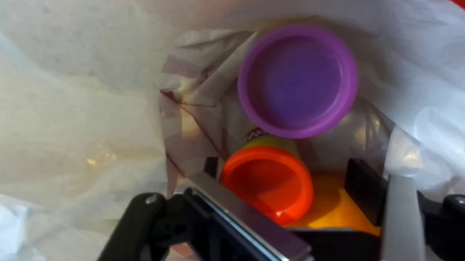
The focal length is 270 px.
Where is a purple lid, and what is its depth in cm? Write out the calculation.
Location: (298, 85)
Edge pixels: (238, 81), (357, 81)
Size in the image = 357 - 238 = 119 px
Real size ~ 4.8 cm
Depth = focal length * real size / size in the image = 270 * 4.8 / 119 = 10.9 cm
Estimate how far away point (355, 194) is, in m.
0.15
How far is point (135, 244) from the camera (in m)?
0.08
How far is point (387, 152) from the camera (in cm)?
14.4
